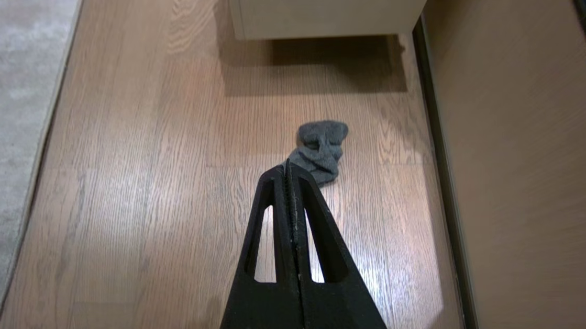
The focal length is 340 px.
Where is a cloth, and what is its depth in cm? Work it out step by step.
Pixel: (319, 149)
Edges: (296, 146), (341, 156)
Size in the image = sqrt((341 - 296)^2 + (156 - 146)^2) = 46 px
Real size: about 10.4 cm
Depth = focal length * real size / size in the image = 340 * 10.4 / 46 = 76.9 cm
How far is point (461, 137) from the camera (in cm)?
63.2
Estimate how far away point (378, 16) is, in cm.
68.1
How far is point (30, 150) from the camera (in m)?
0.798
